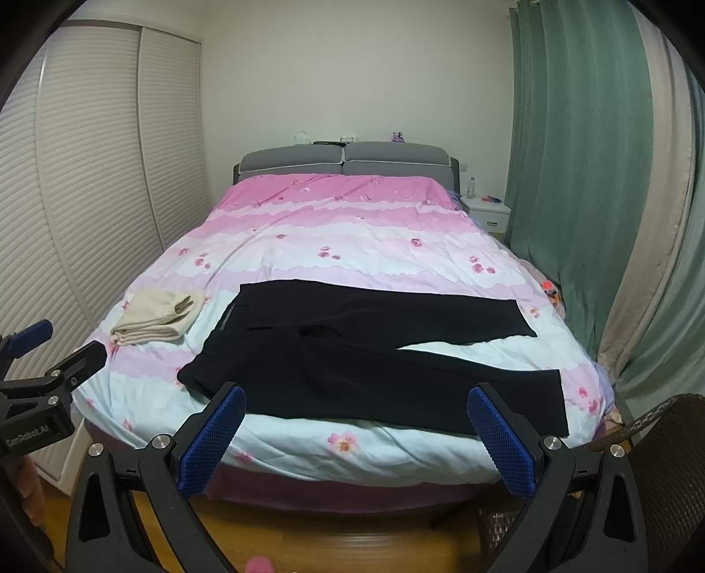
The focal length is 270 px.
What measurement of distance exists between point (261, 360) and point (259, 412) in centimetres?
13.2

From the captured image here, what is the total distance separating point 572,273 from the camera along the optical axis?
133.4cm

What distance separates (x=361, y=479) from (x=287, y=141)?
239.8 centimetres

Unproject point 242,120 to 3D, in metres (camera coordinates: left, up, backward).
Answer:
(1.012, 1.605, -1.818)

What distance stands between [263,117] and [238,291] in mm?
1896

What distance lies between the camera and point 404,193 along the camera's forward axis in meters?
1.518

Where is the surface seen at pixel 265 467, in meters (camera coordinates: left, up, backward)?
(0.179, -0.319, -0.432)

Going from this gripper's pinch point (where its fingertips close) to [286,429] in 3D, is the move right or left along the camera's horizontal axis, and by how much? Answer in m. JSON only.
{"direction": "left", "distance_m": 0.134}

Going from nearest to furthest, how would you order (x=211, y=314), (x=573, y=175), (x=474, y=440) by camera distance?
(x=474, y=440)
(x=211, y=314)
(x=573, y=175)

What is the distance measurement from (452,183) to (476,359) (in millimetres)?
1742

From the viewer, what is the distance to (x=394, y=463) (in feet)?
1.389

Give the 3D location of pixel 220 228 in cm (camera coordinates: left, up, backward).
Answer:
(72.9, 40.0, -126.6)

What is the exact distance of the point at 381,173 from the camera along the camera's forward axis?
6.058 ft

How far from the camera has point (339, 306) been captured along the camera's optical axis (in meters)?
0.744

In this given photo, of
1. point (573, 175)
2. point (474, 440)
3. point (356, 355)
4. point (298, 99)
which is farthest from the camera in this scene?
point (298, 99)

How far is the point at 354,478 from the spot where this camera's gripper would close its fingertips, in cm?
43.3

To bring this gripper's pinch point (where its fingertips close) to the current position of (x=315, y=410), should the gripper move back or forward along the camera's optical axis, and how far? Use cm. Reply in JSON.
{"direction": "forward", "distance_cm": 36.4}

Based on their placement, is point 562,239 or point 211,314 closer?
point 211,314

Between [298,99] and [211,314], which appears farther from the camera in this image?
[298,99]

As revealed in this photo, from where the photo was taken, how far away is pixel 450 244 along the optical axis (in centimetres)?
102.5

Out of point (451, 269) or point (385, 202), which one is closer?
point (451, 269)

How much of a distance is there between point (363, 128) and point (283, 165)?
738mm

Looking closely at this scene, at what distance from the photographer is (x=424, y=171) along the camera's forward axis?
185.6 cm

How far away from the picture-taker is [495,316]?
28.51 inches

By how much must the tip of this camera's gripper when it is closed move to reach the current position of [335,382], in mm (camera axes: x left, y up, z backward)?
(49, -132, -425)

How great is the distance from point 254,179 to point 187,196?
0.749 metres

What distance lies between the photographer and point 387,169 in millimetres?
1852
